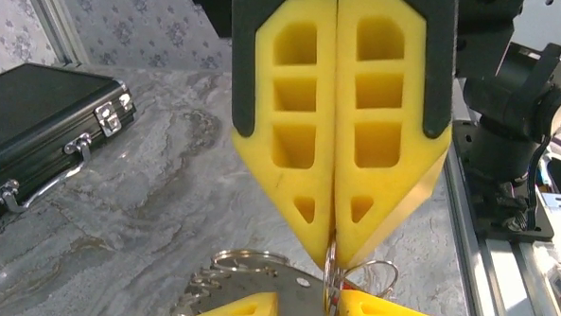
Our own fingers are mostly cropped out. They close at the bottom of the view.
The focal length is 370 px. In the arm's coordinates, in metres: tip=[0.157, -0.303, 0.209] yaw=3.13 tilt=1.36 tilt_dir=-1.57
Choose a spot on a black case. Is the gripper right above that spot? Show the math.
Black case: at (55, 114)
Spot straight below the gripper: (305, 312)
Gap right in the picture ≈ -0.294 m
Gap up in the picture ≈ 0.322 m
Picture right, in the arm's axes = (cos(yaw), sin(yaw)) = (cos(3.13), sin(3.13)) = (-1.000, 0.012)
Picture up, in the arm's axes = (-sin(yaw), cos(yaw)) = (-0.012, -1.000)
Move = gap right × picture right + gap up × picture up = -0.294 × (-1.000, 0.012) + 0.322 × (-0.012, -1.000) = (0.290, -0.326) m
New position = tip + move = (0.157, -0.303) + (0.290, -0.326) = (0.447, -0.629) m
Distance to move = √(0.290² + (-0.326)²) = 0.436 m
Lined up (within 0.02 m)? 0.436 ≥ 0.02, so no
